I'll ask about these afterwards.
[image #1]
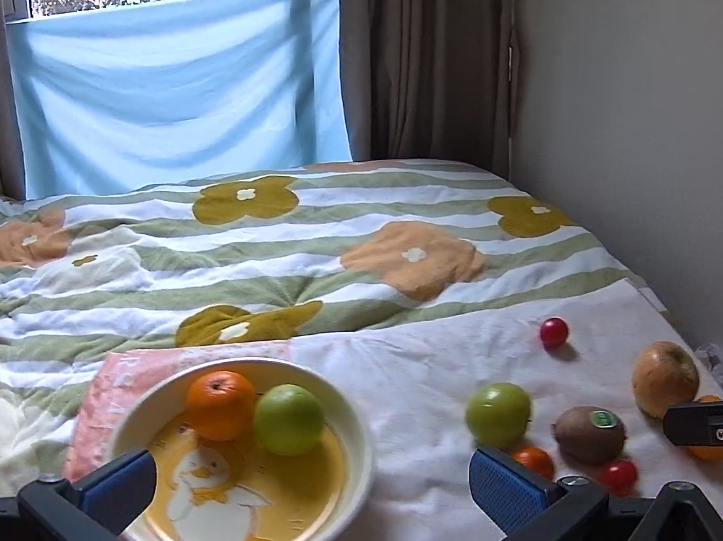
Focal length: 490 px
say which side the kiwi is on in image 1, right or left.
right
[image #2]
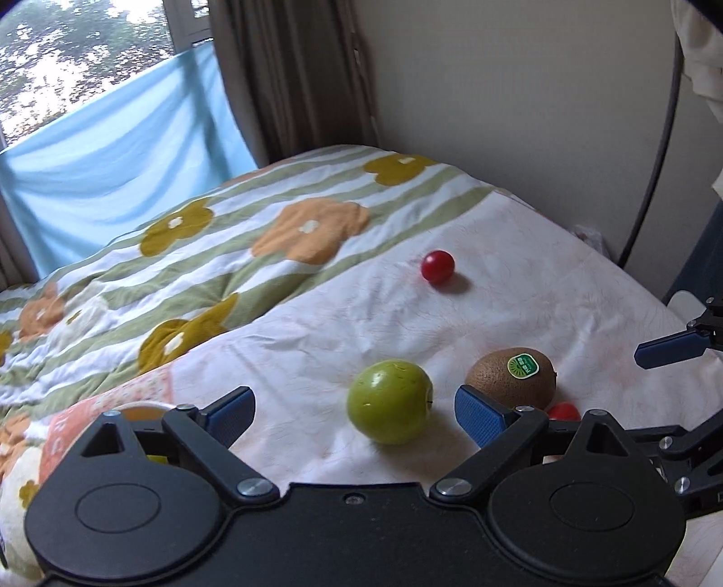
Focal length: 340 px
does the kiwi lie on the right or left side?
right
